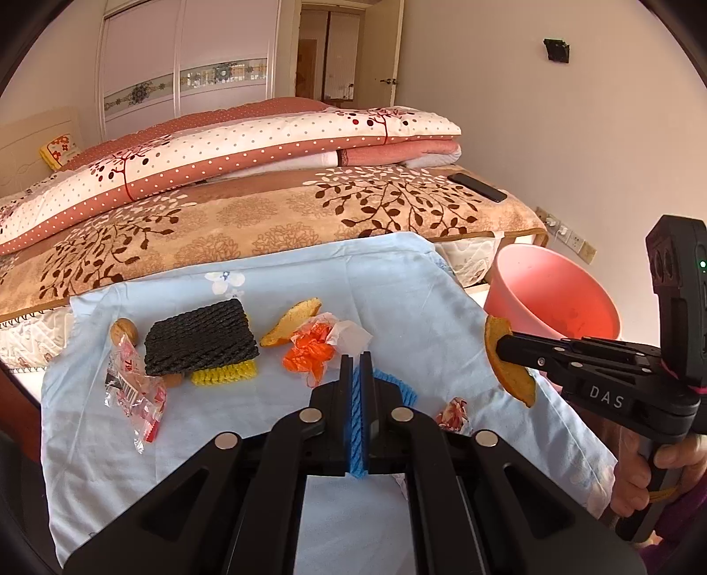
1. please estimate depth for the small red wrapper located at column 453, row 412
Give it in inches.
7.3 in from the camera.
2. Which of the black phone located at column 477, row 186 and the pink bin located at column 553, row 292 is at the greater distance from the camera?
I'd go with the black phone.
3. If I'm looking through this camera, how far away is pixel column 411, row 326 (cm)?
Approximately 27.5 cm.
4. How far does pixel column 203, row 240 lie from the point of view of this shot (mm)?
Estimated at 360 mm.
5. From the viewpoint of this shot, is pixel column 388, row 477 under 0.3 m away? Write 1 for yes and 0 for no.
1
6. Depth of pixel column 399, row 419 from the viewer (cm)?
It's about 7.6 cm away.
